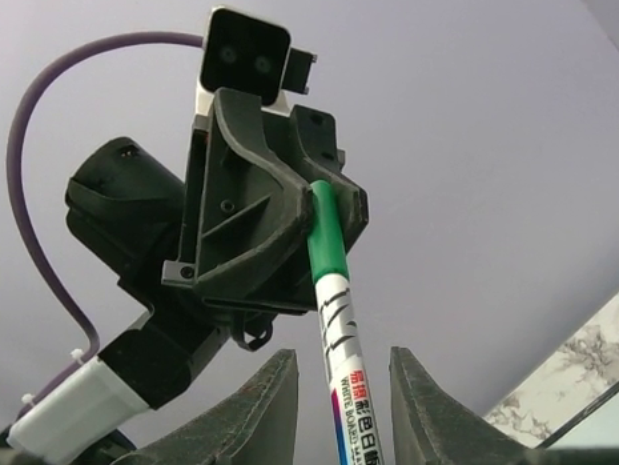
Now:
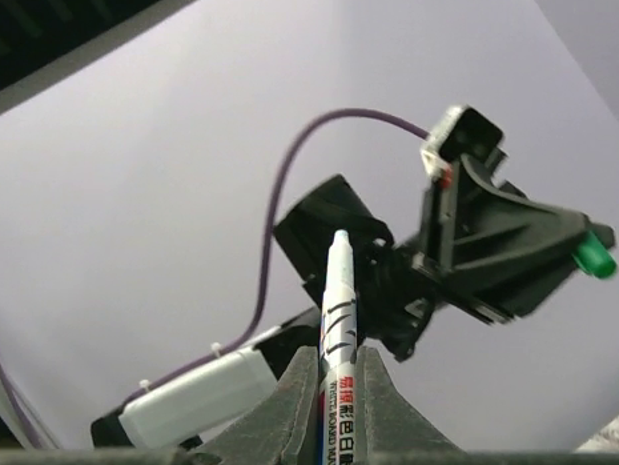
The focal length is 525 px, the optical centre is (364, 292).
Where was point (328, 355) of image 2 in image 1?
moved
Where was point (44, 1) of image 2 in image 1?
out of view
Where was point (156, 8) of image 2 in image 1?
out of view
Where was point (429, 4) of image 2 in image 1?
out of view
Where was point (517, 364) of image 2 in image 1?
[476, 282]
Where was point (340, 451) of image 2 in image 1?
moved
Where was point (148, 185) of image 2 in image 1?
[32, 133]
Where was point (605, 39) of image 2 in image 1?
out of view
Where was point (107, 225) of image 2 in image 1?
out of view
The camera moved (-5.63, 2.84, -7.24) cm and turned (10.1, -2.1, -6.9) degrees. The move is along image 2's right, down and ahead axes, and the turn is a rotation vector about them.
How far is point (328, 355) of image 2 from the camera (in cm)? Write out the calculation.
Match in image 1: it moved, so can't triangulate
Depth by eye: about 13.3 cm
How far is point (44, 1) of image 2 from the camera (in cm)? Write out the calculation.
Match in image 1: out of view, so can't triangulate
Depth by eye: about 219.6 cm
